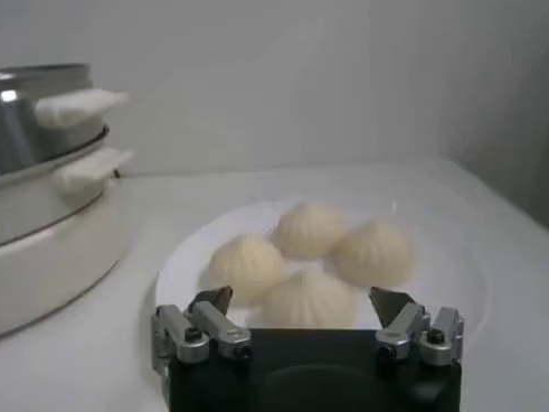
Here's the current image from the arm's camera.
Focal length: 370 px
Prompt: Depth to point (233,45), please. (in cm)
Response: 58.4

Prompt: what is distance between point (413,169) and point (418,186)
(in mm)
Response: 60

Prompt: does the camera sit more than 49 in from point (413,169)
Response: no

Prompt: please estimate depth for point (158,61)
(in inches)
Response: 23.6

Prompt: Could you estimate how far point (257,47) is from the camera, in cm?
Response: 58.4

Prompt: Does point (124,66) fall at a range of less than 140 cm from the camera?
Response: yes

